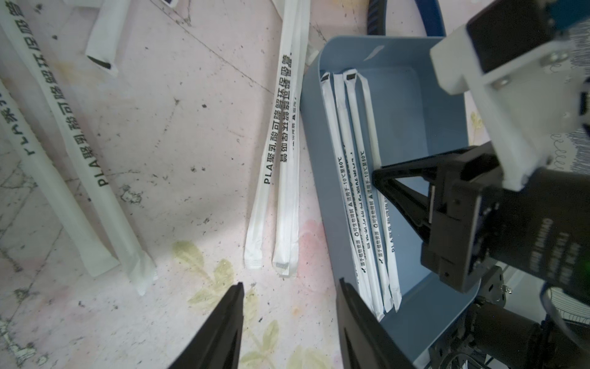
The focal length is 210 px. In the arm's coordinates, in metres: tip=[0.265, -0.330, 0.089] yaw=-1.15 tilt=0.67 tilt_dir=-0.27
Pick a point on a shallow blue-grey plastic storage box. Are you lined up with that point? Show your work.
Shallow blue-grey plastic storage box: pixel (421, 124)
Where the gripper would land if it went straight down: (249, 252)
Offset right in the image ≈ 0.211 m
Offset up in the image ≈ 0.118 m
Image right, in the arm's axes = (cos(yaw), sin(yaw)) = (cos(-1.15), sin(-1.15)) = (0.408, -0.913)
Image up, in the arm's axes = (-sin(yaw), cos(yaw)) = (0.913, 0.408)
Move = offset right × image right + offset up × image up = 0.211 × (0.408, -0.913) + 0.118 × (0.913, 0.408) = (0.194, -0.144) m
New position = tip + move = (0.265, -0.330) + (0.194, -0.144) = (0.459, -0.474) m
Distance to move = √(0.194² + (-0.144)²) = 0.242 m
Lined up (within 0.02 m)? 0.242 ≥ 0.02, so no
